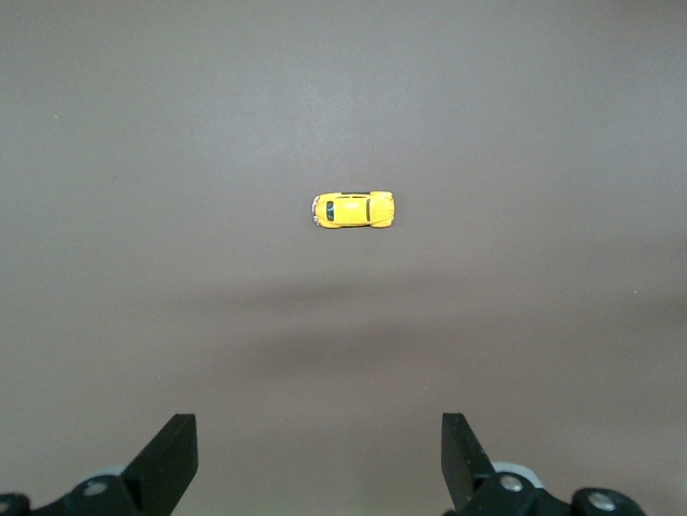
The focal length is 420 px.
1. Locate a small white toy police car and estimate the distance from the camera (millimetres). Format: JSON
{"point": null, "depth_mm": null}
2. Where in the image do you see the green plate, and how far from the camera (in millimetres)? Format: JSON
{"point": null, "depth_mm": null}
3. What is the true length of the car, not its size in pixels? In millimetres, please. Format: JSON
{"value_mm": 108}
